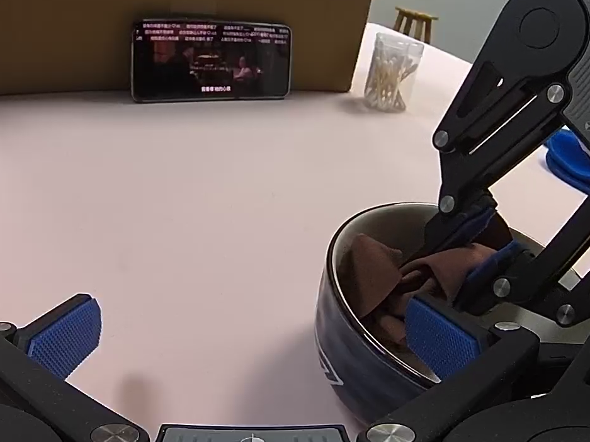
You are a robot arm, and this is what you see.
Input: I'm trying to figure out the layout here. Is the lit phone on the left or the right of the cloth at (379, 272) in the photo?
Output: left
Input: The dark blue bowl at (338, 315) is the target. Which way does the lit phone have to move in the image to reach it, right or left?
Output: right
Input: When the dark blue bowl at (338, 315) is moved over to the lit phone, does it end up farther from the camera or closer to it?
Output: farther
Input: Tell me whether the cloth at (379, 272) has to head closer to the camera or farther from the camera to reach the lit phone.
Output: farther
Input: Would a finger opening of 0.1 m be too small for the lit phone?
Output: No.
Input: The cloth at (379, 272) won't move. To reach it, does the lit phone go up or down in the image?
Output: down
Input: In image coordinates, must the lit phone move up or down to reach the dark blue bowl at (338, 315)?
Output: down
